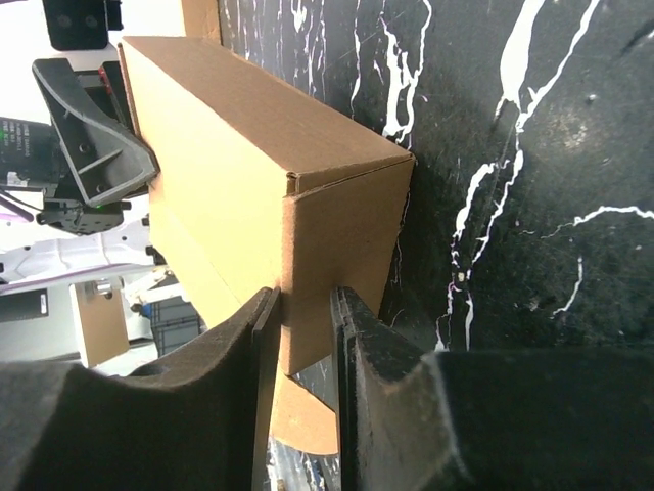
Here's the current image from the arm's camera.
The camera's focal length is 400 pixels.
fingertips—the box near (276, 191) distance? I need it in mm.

42

